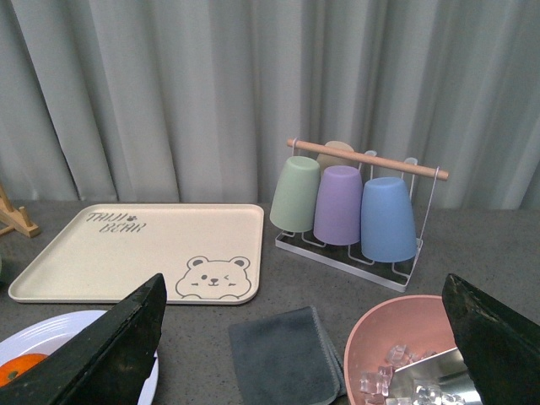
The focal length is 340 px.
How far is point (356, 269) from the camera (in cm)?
53.3
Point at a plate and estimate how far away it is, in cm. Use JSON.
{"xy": [49, 333], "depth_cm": 41.6}
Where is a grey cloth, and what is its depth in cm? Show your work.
Pixel: (288, 362)
Edges: (236, 375), (336, 351)
Size in the image = sqrt((336 - 236)**2 + (375 - 351)**2) = 103 px
Real size ~ 12.2 cm
Depth = focal length * real size / size in the image = 340 * 12.2 / 103 = 40.3 cm
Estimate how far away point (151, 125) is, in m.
0.65
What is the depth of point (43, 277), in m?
0.54
